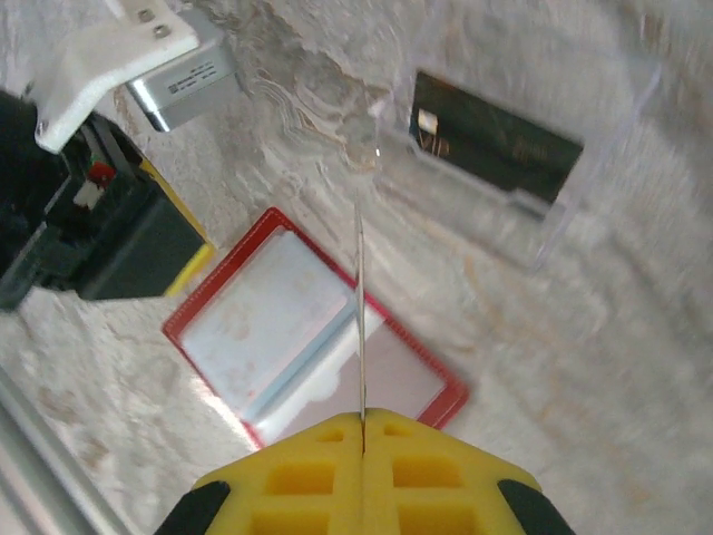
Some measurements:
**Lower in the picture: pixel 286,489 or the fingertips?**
pixel 286,489

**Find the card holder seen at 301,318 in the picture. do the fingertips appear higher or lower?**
lower

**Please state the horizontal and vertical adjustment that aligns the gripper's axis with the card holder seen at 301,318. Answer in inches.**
left 1.3 in, down 2.2 in

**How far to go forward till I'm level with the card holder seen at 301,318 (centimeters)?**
13.7 cm

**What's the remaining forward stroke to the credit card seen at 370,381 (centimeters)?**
11.8 cm

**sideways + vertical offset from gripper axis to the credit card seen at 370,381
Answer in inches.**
right 0.2 in, down 3.3 in

